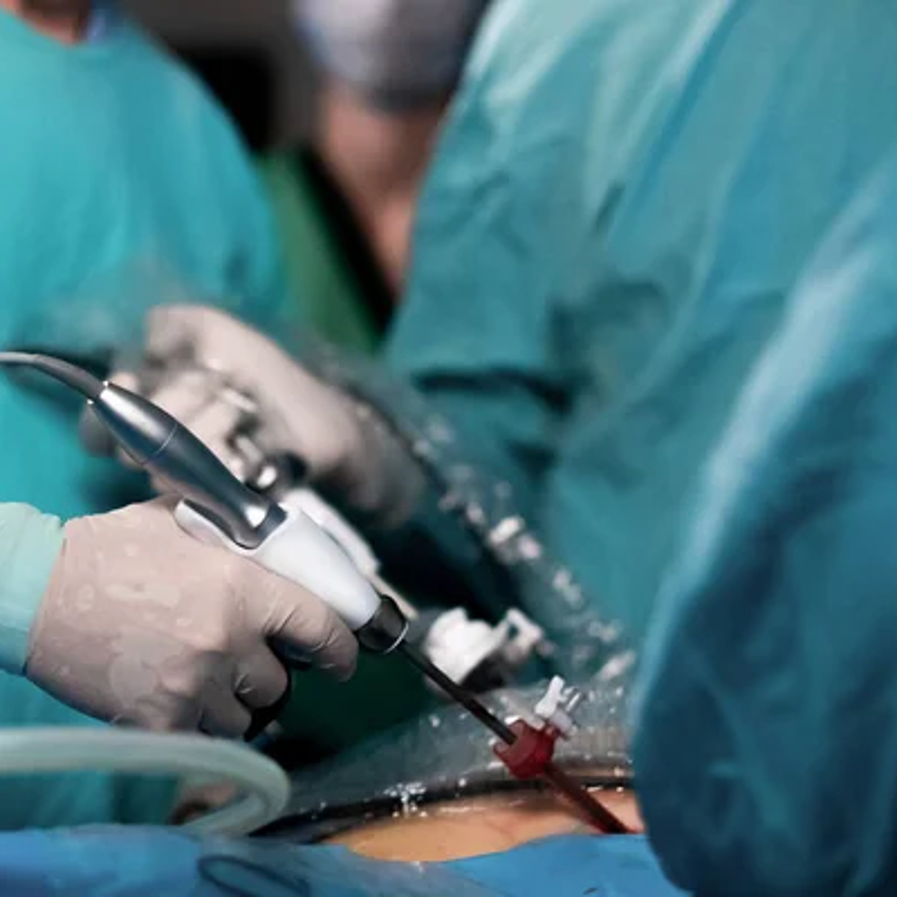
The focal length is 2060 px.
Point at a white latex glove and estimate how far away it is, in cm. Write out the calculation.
Location: (171, 626)
Opposite edges: (41, 604), (355, 658)
Size in pixels = √((355 - 41)² + (658 - 604)²) = 319 px
Physical size ≈ 11.6 cm
Distance from the camera = focal length · physical size / size in pixels = 2060 · 11.6 / 319 = 74.9 cm
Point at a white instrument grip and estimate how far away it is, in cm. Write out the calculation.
Location: (299, 561)
Opposite edges: (180, 503), (380, 602)
Size in pixels = √((380 - 180)² + (602 - 503)²) = 223 px
Physical size ≈ 8.3 cm
Distance from the camera = focal length · physical size / size in pixels = 2060 · 8.3 / 223 = 76.7 cm
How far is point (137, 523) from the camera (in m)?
0.771
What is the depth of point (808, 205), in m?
0.996
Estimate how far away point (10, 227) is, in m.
1.004
